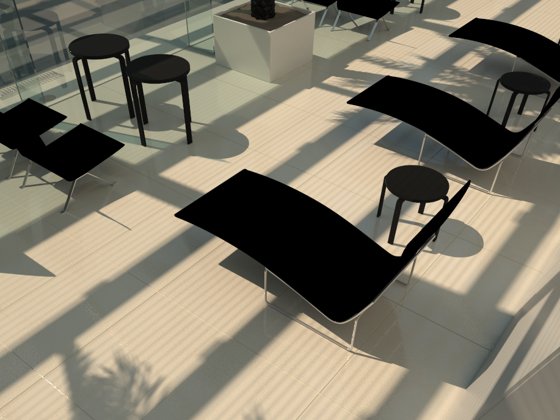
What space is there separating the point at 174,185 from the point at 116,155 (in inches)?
36.5

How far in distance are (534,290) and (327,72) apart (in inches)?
187

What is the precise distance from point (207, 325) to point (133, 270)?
95cm

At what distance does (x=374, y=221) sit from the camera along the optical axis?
17.2 ft

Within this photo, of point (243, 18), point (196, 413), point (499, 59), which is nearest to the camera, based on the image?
point (196, 413)

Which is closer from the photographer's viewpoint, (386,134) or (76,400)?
(76,400)

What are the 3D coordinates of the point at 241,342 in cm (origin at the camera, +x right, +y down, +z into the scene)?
(-29, 100, 397)

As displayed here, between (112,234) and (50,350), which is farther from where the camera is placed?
(112,234)

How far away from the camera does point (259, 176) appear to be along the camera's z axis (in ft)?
16.4

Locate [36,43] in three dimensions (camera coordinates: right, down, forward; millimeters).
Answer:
(-2839, -1909, 6656)

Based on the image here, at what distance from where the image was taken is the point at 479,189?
570 centimetres

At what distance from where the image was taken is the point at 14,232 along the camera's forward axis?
16.3 feet

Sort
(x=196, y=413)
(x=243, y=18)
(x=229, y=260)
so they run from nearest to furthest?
(x=196, y=413)
(x=229, y=260)
(x=243, y=18)

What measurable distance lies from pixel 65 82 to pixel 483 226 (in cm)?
534

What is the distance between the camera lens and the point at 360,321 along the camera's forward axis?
13.7ft

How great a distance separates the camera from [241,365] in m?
3.78

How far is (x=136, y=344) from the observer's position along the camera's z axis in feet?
12.9

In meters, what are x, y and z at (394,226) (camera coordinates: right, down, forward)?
(1.03, 0.16, 4.85)

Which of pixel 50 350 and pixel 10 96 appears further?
pixel 10 96

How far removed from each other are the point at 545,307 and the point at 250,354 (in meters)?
2.00

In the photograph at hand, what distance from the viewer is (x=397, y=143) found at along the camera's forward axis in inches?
254

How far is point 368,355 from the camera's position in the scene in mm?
3891

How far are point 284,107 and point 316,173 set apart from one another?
1.54 m
